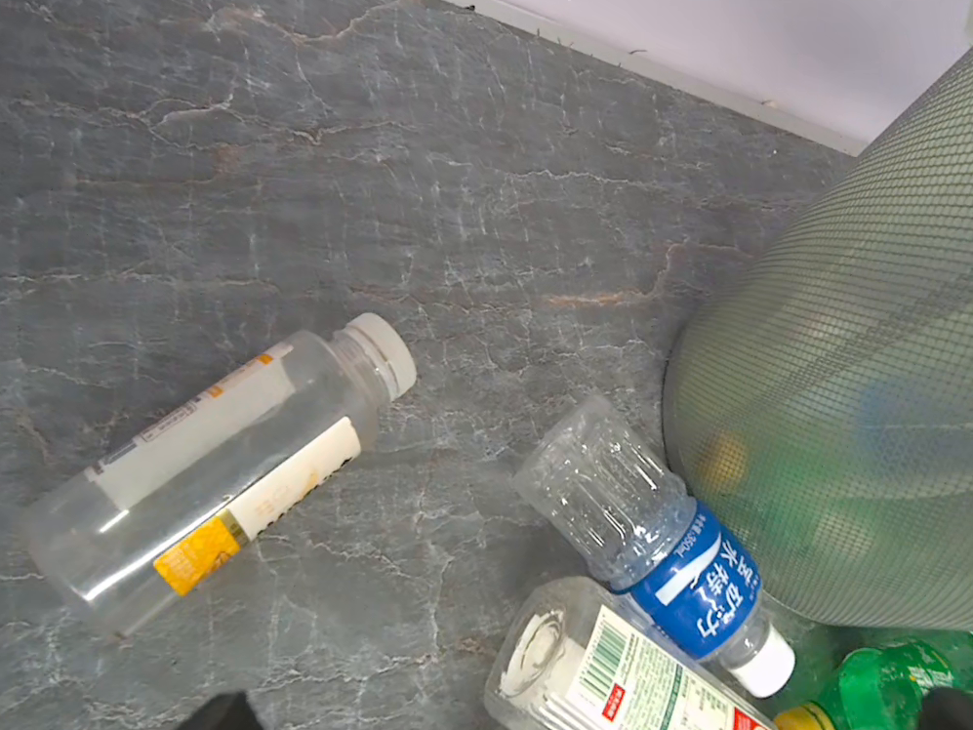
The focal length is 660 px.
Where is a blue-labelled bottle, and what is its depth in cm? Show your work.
Position in the image: (657, 545)
Edges: (548, 432), (784, 684)
Apparent span = sqrt((784 - 548)^2 + (684 - 432)^2) = 345 px
Real span ≈ 16.6 cm
Distance from the camera = focal length * real span / apparent span = 660 * 16.6 / 345 = 31.8 cm
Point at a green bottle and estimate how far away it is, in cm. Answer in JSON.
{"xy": [852, 727], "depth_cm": 34.1}
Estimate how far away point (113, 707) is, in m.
0.258
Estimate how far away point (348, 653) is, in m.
0.295
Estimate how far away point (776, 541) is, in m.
0.323
